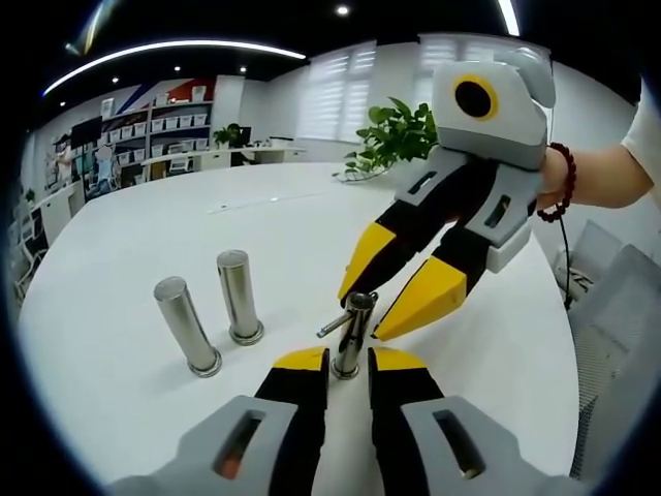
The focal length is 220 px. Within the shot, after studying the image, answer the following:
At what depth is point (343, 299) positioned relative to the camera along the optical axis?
115 mm

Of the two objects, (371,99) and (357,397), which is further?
(371,99)

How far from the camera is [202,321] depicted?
141 mm

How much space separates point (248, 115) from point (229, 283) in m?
5.79

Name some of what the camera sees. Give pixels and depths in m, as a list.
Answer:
- cotter pin [332, 327]: 0.096 m

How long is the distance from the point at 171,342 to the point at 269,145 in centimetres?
412.5

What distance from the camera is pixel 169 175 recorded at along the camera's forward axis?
3169 mm

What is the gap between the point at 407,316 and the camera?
3.53 inches

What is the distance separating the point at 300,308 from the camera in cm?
17.8

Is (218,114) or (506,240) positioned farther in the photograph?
(218,114)

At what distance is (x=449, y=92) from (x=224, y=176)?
770 millimetres

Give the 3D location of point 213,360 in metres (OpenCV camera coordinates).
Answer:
(-0.085, 0.070, 0.110)

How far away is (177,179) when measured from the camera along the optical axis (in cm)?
60.9

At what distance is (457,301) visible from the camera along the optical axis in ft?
0.31

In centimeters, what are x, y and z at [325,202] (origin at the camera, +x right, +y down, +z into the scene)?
(-4.2, -11.1, 47.3)

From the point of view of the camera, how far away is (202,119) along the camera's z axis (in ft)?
11.25

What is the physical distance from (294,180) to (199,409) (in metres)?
0.66
